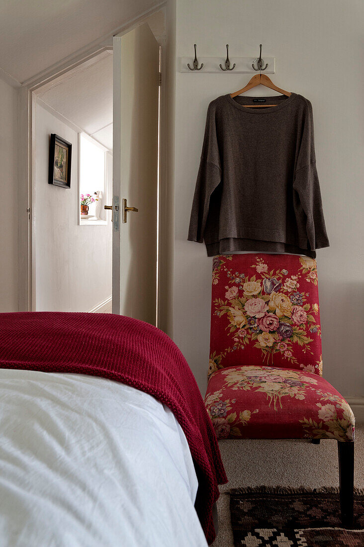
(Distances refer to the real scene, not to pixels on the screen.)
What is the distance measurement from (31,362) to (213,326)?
1.14 metres

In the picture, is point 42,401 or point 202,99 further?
point 202,99

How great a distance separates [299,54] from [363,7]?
38 centimetres

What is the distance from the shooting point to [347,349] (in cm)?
213

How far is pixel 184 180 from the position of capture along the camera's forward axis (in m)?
2.14

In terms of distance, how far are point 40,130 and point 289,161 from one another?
79.0 inches

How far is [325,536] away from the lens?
1.26m

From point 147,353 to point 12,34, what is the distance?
7.37ft

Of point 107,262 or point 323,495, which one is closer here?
point 323,495

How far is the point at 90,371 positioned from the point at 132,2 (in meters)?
2.55

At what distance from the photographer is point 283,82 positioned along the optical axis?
6.75ft

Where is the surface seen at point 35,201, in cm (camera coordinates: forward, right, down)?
(301, -106, -52)

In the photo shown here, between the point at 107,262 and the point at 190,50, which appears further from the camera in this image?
the point at 107,262

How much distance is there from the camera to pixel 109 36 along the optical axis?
272 cm

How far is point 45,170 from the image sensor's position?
10.7 feet

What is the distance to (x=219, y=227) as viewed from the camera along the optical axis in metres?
2.02

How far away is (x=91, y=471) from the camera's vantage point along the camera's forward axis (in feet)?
1.57

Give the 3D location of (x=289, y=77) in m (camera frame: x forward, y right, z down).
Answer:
(2.05, 0.53, -0.97)

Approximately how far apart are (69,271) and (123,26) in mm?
2103

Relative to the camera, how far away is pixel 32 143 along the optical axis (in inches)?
115

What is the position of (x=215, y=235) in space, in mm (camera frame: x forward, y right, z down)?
(2076, 165, -190)

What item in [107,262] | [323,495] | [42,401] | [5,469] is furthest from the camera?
[107,262]

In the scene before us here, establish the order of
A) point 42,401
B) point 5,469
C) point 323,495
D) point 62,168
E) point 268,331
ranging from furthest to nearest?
point 62,168 > point 268,331 > point 323,495 > point 42,401 > point 5,469
